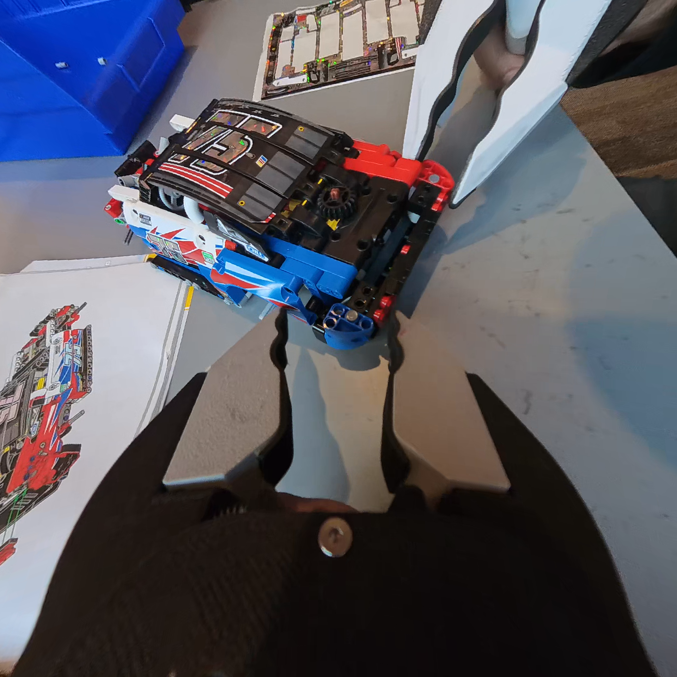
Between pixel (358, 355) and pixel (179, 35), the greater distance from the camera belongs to pixel (179, 35).
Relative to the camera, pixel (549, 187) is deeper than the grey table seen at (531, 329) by 3.0 cm.
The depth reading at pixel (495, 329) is 16.6 cm.
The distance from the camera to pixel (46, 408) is 19.7 cm.
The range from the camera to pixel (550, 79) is 13.0 cm.
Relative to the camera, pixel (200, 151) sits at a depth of 15.9 cm.
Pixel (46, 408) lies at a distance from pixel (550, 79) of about 35.0 cm.
